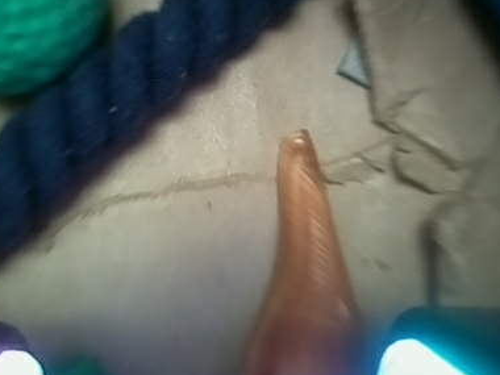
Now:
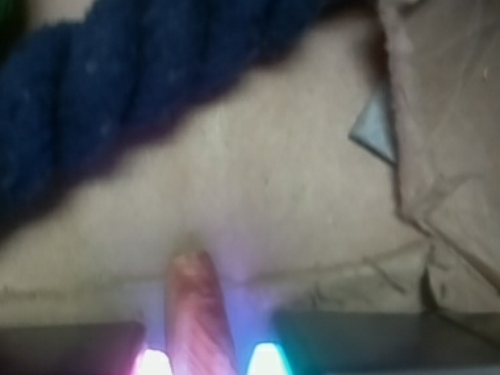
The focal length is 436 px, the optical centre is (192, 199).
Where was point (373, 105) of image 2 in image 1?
[351, 49]
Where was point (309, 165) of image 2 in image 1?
[311, 93]
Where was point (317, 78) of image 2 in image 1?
[311, 34]
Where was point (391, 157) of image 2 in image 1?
[366, 83]
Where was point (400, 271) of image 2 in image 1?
[378, 157]
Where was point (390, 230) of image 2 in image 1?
[369, 133]
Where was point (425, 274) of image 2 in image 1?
[395, 157]
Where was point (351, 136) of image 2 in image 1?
[338, 72]
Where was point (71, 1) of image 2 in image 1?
[139, 0]
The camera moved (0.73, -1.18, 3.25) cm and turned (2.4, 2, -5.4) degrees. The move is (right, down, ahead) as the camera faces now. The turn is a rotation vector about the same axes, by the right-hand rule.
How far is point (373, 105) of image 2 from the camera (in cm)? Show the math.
Match in image 1: (351, 49)
Lens distortion: small
Without the rotation = (351, 49) rotated by (-2.4, -2, 5.4) degrees = (344, 85)
Disparity in x = 344 − 373 = -29 px
Pixels from centre = 344 − 192 = 152 px
Depth = (focal length × move right − pixels from centre × move ahead) ÷ disparity = (436 × 0.73 − 152 × 3.25) ÷ (-29) = (318.28 − 494) ÷ (-29) = -175.72 ÷ (-29) = 6.1 cm
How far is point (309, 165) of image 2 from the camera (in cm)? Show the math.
Match in image 1: (311, 93)
Lens distortion: small
Without the rotation = (311, 93) rotated by (-2.4, -2, 5.4) degrees = (302, 124)
Disparity in y = 124 − 165 = -41 px
Pixels from centre = 124 − 199 = -75 px
Depth = (focal length × move down − pixels from centre × move ahead) ÷ disparity = (436 × (-1.18) − (-75) × 3.25) ÷ (-41) = (-514.48 − (-243.75)) ÷ (-41) = -270.73 ÷ (-41) = 6.6 cm
